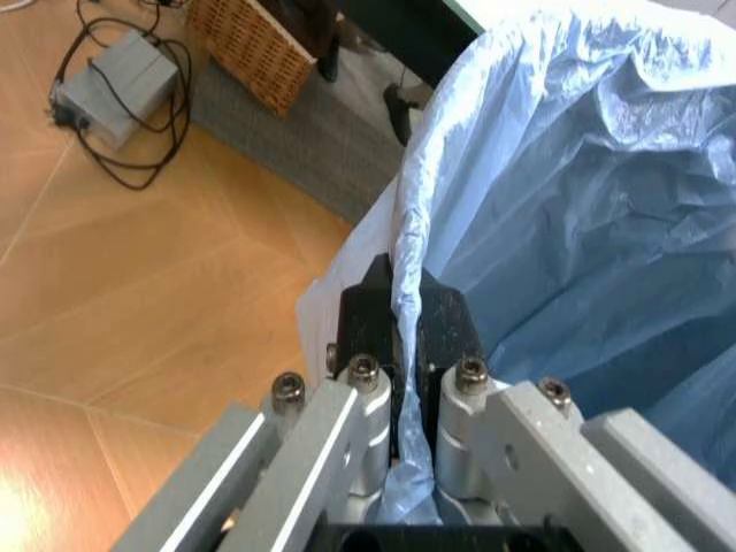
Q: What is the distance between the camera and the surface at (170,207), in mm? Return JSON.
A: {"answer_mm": 872}
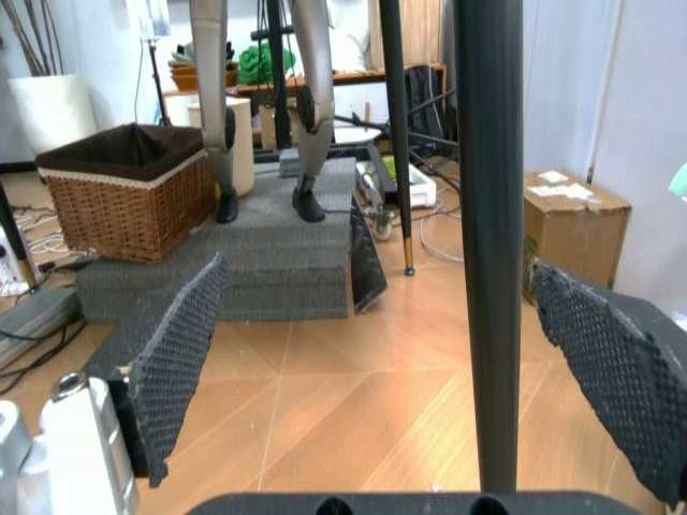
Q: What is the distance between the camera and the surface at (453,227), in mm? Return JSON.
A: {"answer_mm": 1300}
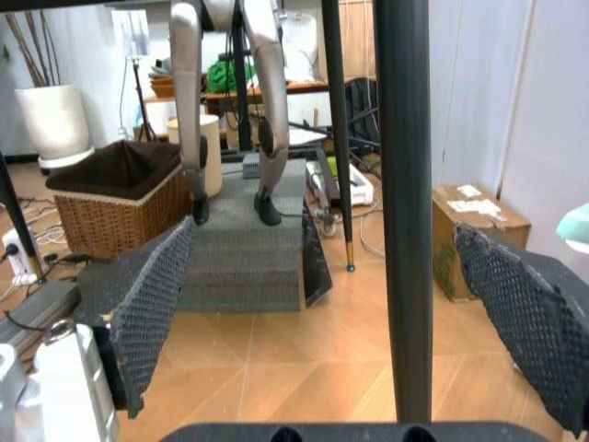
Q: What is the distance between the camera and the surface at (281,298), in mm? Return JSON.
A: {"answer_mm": 949}
